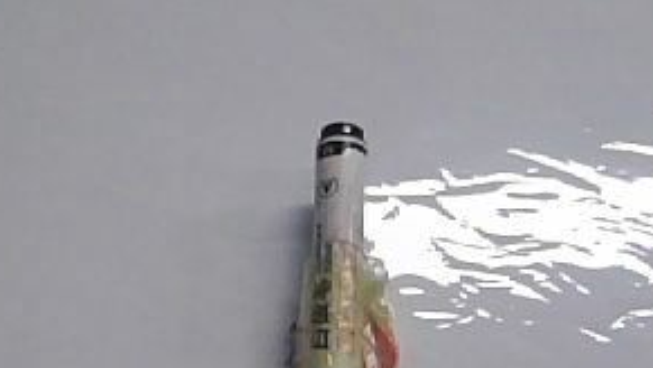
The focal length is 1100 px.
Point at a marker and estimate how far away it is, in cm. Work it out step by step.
Pixel: (330, 319)
Opposite edges: (303, 361), (361, 362)
Apparent span = √((361 - 303)² + (362 - 361)²) = 58 px
Actual span ≈ 1.6 cm
Depth = focal length × actual span / apparent span = 1100 × 1.6 / 58 = 30.3 cm
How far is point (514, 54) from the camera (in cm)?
36.8
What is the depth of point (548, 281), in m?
0.336
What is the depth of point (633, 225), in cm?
34.5
